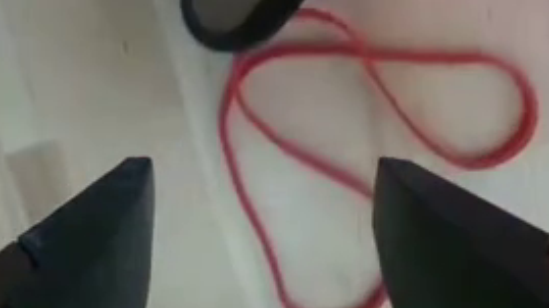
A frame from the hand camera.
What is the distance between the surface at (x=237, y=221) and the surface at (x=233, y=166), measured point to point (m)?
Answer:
0.014 meters
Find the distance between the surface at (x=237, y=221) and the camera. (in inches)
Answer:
6.4 inches
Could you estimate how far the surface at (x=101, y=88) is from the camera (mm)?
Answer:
147 millimeters
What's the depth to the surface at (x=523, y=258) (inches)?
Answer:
3.0 inches
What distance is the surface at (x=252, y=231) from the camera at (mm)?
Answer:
163 millimeters
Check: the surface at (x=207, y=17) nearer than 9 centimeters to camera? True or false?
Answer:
false
